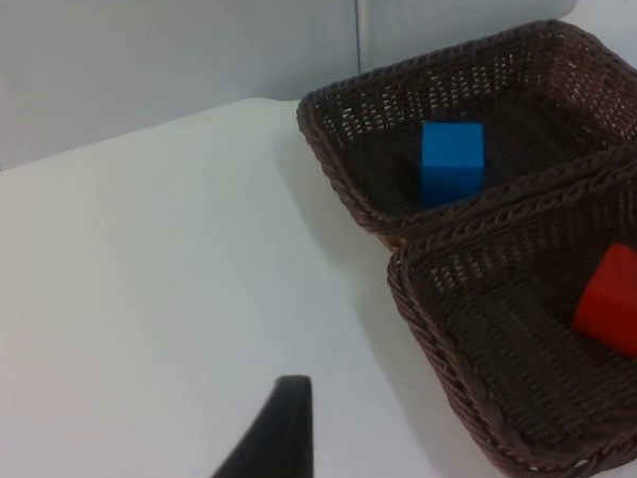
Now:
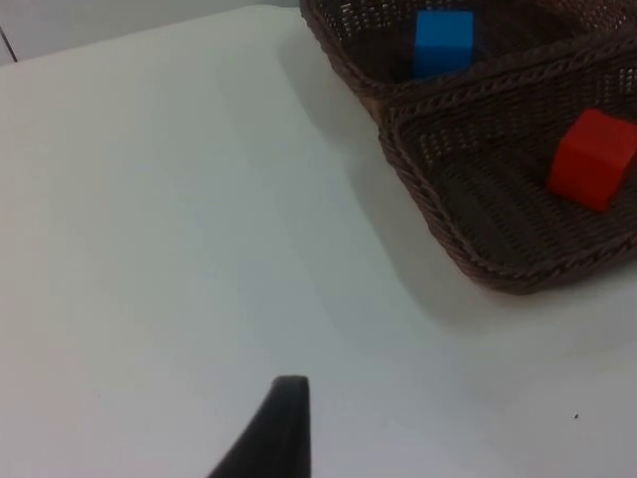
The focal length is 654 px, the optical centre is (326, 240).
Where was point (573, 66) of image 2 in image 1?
[594, 189]
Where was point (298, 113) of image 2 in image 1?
[299, 229]
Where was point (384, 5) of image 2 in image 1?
[386, 107]
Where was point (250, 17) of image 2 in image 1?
[245, 113]
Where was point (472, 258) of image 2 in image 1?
[500, 444]
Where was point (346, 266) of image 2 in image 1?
[357, 424]
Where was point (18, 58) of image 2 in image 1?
[0, 166]
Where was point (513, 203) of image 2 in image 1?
[537, 346]
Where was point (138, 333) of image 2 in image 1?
out of view
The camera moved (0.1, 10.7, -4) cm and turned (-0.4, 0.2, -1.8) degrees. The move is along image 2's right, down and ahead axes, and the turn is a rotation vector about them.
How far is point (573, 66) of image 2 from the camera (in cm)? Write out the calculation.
Same point in image 1: (594, 189)
Lens distortion: small
Without the rotation = (594, 189) rotated by (0.4, -0.2, 1.8) degrees = (593, 193)
Parallax in y = 193 − 66 = 127 px
Pixels from centre = 193 − 240 = -47 px
Depth = (focal length × move down − pixels from centre × move ahead) / parallax = (654 × 10.7 − (-47) × (-4)) / 127 = (6997.8 − 188) / 127 = 6809.8 / 127 = 53.6 cm
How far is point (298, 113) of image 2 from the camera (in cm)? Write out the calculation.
Same point in image 1: (299, 229)
Lens distortion: small
Without the rotation = (299, 229) rotated by (0.4, -0.2, 1.8) degrees = (297, 224)
Parallax in y = 224 − 113 = 111 px
Pixels from centre = 224 − 240 = -16 px
Depth = (focal length × move down − pixels from centre × move ahead) / parallax = (654 × 10.7 − (-16) × (-4)) / 111 = (6997.8 − 64) / 111 = 6933.8 / 111 = 62.5 cm
